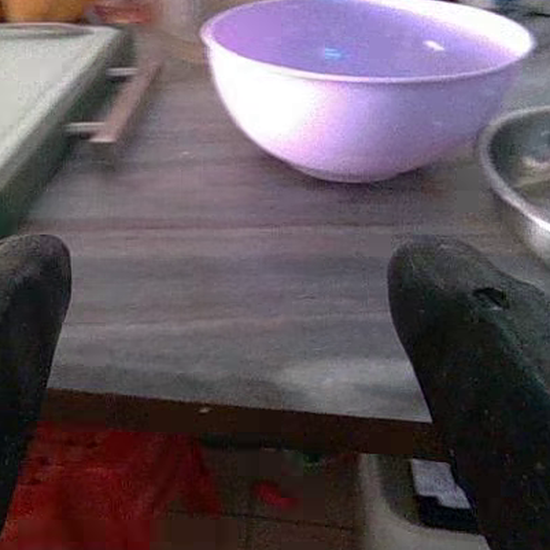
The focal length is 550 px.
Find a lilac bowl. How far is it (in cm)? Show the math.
Position in the image: (353, 87)
Endpoints: (217, 87), (508, 87)
Size in the image = 508 - 217 = 291 px
Actual size ~ 11.3 cm
Distance from the camera = focal length * actual size / size in the image = 550 * 11.3 / 291 = 21.4 cm
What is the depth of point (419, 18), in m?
0.286
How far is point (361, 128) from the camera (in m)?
0.210
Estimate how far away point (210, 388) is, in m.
0.171
